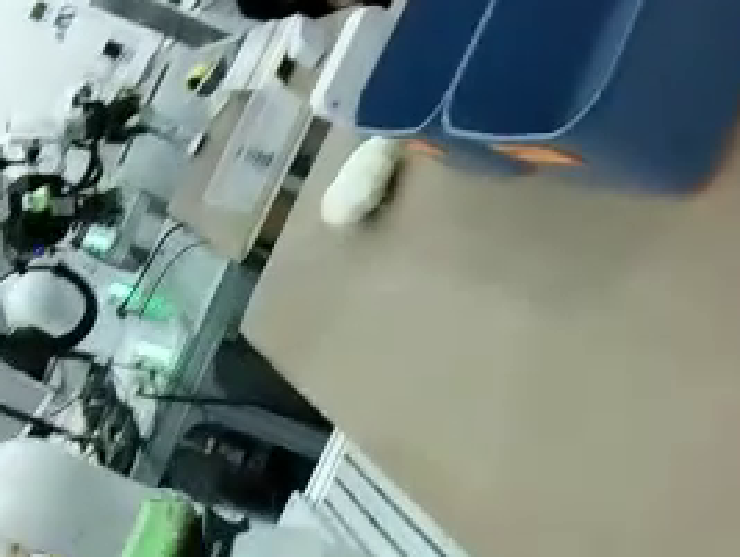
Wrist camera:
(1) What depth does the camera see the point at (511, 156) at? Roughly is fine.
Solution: 68 cm.
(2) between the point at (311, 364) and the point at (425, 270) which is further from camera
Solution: The point at (311, 364).
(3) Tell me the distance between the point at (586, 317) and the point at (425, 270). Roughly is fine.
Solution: 25 cm.
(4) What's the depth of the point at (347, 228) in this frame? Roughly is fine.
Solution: 106 cm.
